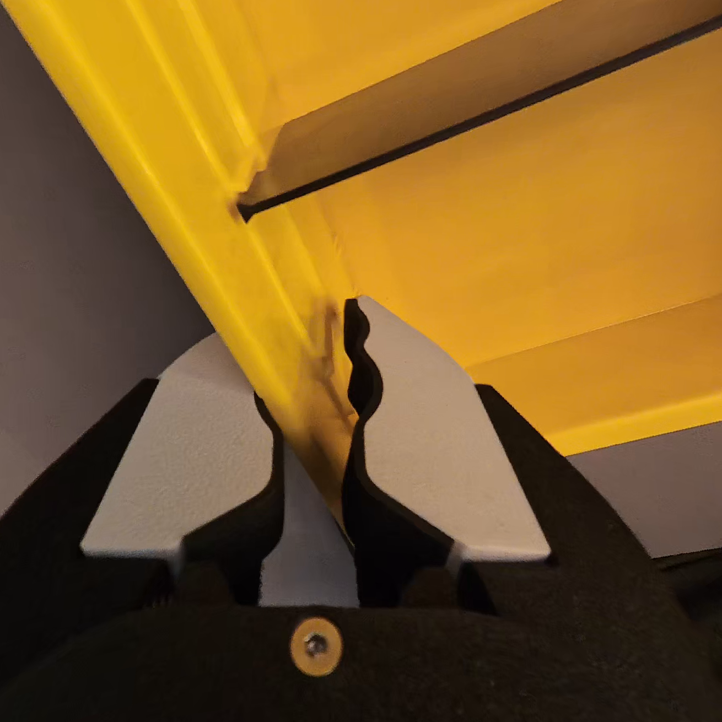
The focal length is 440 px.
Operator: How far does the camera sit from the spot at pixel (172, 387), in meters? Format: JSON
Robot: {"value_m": 0.089}
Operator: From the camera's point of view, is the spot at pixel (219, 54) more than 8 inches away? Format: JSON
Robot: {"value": false}
